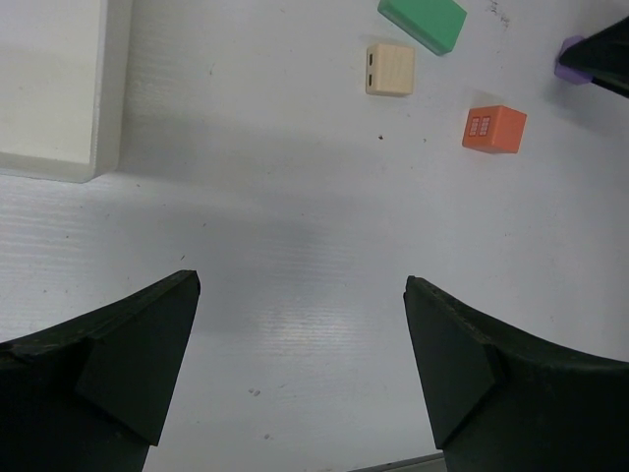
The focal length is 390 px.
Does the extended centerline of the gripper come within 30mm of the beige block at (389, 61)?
no

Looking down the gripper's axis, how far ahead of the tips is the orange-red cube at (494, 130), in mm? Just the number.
156

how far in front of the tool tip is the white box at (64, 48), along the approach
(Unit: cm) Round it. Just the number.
11

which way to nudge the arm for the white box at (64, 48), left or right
left

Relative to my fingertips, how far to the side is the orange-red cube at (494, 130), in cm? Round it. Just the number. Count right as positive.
14

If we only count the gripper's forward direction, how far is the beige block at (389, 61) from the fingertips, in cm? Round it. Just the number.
17

